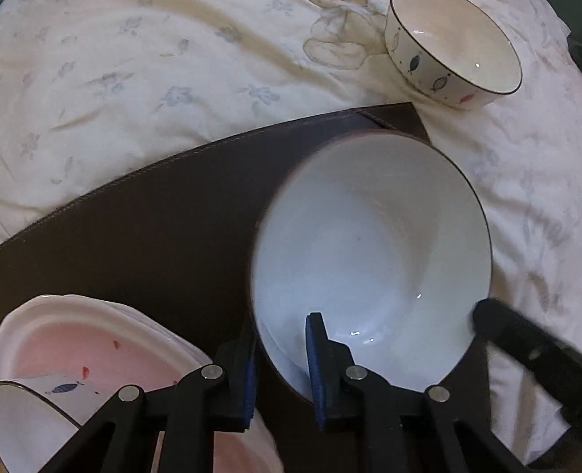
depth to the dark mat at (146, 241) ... 145 mm.
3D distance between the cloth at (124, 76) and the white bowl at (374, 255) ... 219 mm.
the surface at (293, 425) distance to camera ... 141 mm.
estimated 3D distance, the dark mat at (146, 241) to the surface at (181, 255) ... 24 mm.
